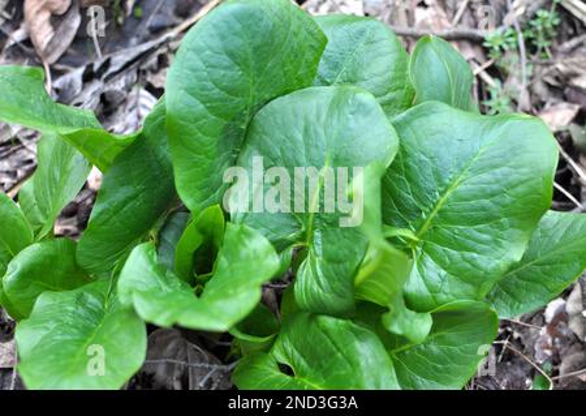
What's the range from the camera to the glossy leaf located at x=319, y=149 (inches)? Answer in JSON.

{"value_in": 21.2}

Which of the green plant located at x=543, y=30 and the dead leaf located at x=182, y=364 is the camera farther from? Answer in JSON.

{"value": "green plant"}

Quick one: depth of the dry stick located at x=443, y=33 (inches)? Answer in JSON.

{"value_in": 30.6}

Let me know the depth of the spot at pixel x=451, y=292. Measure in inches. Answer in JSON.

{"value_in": 21.4}

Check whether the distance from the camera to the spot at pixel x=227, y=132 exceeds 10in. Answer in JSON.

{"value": true}

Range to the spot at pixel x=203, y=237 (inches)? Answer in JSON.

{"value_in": 22.1}

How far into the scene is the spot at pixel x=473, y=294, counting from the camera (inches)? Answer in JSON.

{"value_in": 21.4}

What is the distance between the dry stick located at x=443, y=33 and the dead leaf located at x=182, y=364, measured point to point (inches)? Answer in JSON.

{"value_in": 12.9}

